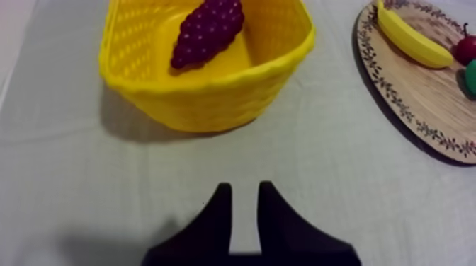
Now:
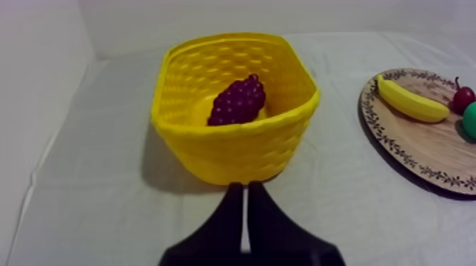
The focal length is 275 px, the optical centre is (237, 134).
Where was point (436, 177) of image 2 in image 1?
[432, 136]
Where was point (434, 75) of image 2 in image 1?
[439, 11]
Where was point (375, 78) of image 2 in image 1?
[374, 3]
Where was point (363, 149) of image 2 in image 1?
[355, 90]
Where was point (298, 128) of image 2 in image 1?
[285, 75]
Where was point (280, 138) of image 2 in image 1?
[262, 89]
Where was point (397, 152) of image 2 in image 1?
[393, 100]
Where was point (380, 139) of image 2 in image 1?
[375, 82]
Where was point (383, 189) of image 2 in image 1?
[374, 144]
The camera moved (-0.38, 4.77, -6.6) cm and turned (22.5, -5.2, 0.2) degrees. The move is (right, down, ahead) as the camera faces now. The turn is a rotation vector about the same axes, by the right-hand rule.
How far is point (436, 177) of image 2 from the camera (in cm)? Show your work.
Match in image 1: (432, 136)
Lens distortion: too large to triangulate
Depth by eye ~ 30.9 cm
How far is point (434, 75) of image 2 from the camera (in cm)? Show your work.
Match in image 1: (439, 11)
Lens distortion: too large to triangulate
Depth by eye ~ 48.6 cm
